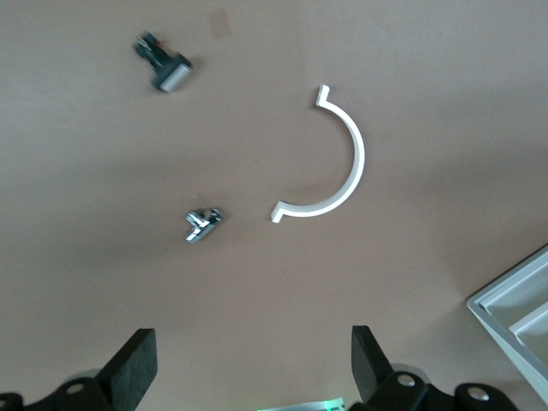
**fingertips—the curved white strip at (x=282, y=209) distance? Report lengths in cm.**
About 31.1 cm.

